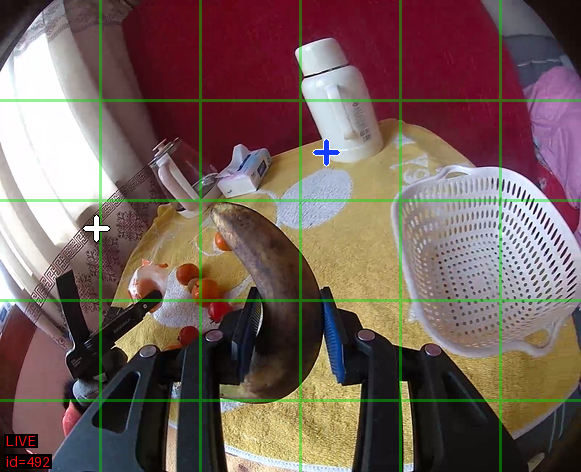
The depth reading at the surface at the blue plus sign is 0.451m.
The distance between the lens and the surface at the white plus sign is 0.630m.
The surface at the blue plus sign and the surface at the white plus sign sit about 0.857m from each other.
